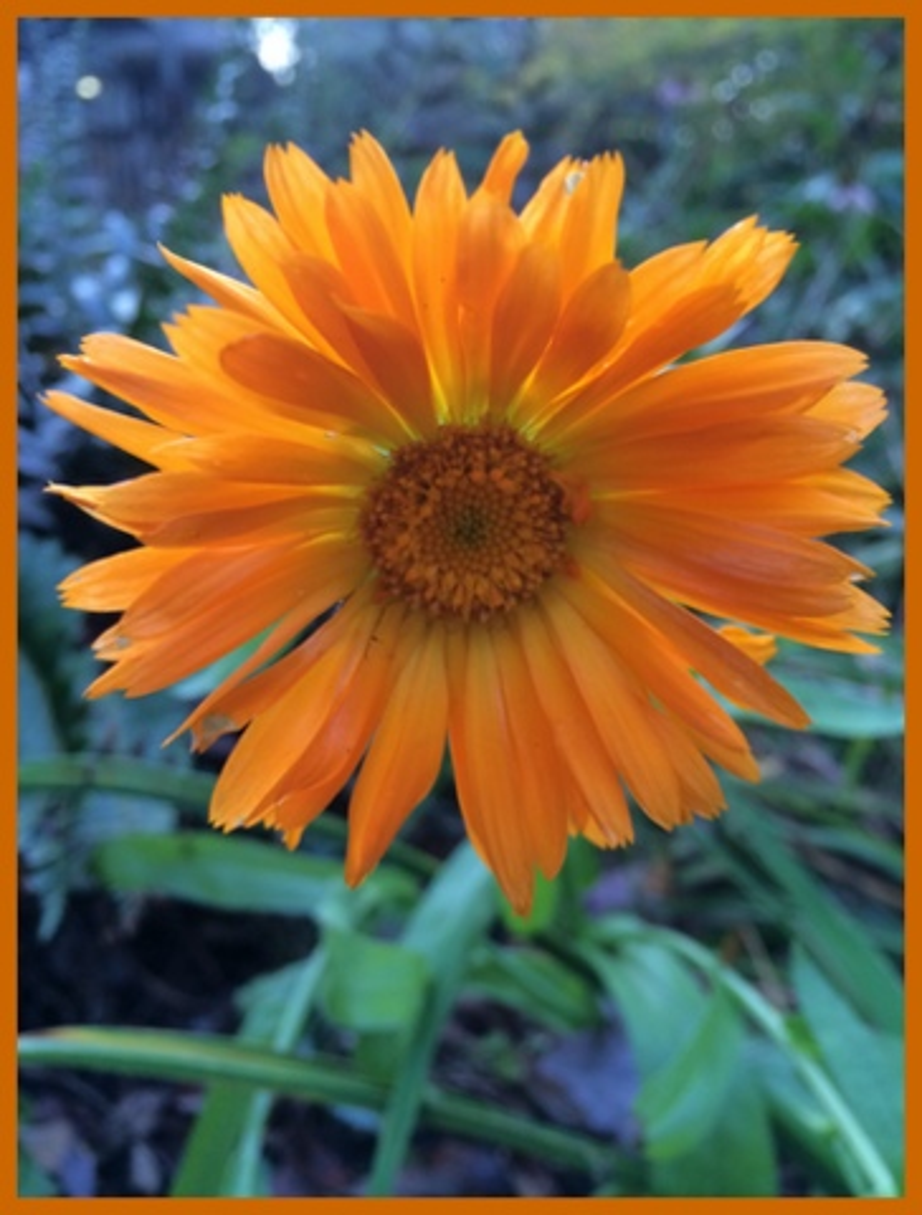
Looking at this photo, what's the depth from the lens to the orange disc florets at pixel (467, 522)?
17.5 centimeters.
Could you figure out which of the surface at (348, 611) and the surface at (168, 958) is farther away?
The surface at (168, 958).
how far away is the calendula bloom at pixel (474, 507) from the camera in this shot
17.4 centimeters.
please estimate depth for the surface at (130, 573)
16.4 centimeters.
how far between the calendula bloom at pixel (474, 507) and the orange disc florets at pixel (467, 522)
0.2 centimeters.
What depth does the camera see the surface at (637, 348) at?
15.5 centimeters.
